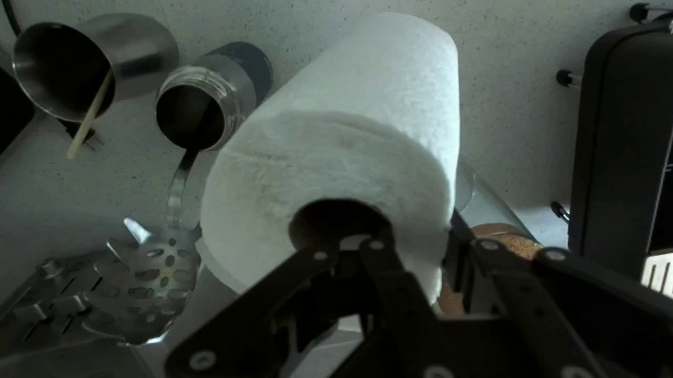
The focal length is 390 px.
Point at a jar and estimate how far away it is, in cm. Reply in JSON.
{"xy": [500, 227], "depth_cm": 36.0}
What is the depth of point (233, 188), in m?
0.150
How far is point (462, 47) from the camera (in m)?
0.469
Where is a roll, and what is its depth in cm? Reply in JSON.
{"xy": [342, 130], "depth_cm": 13.5}
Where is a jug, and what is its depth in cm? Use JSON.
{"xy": [138, 53], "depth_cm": 37.2}
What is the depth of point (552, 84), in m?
0.490
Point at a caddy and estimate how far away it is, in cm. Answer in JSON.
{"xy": [615, 147], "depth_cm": 40.1}
